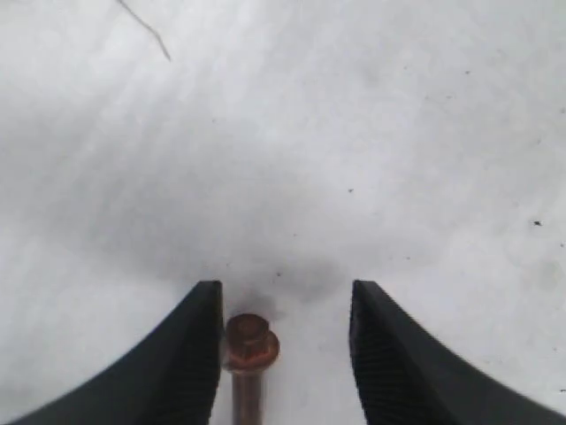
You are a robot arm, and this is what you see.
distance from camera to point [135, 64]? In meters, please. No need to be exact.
Approx. 0.12 meters.
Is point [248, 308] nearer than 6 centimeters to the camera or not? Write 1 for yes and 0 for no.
0
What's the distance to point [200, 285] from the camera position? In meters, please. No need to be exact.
Approx. 0.11 meters.
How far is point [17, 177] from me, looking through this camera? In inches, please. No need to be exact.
Approx. 5 inches.
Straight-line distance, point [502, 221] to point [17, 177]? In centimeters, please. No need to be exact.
Approx. 16 centimeters.
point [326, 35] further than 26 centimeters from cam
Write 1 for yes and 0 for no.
0
